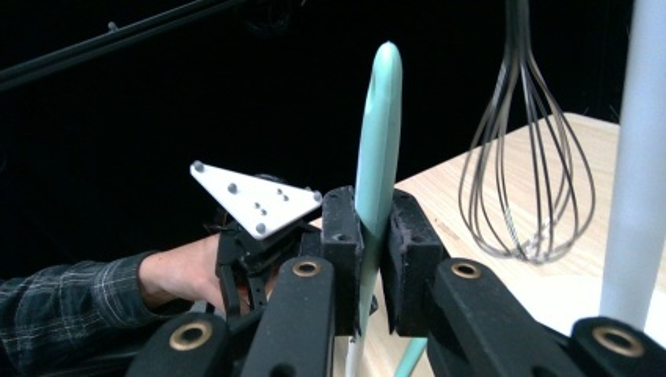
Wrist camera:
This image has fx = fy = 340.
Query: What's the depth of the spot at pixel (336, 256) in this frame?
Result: Around 77mm
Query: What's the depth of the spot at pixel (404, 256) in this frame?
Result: Around 76mm
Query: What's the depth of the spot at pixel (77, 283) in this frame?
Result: Around 338mm
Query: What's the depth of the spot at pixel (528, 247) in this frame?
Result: Around 358mm
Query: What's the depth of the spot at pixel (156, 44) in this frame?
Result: Around 846mm
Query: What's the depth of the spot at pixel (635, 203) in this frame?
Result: Around 134mm
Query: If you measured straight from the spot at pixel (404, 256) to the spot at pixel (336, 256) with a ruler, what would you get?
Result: Around 15mm
